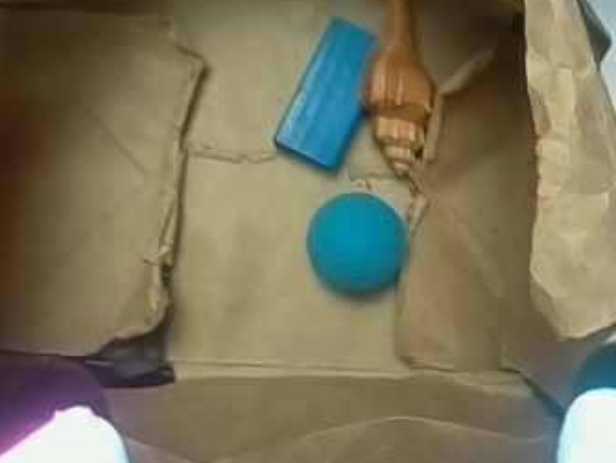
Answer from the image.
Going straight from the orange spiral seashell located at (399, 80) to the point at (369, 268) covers 7.7 centimetres.
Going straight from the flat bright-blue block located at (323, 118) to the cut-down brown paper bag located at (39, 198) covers 13.1 centimetres.
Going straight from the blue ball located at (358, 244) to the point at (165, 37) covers 12.9 centimetres.
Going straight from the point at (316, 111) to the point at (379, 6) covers 5.9 centimetres.
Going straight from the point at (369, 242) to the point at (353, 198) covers 2.1 centimetres.
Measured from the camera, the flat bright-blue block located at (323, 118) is 25.9 centimetres away.
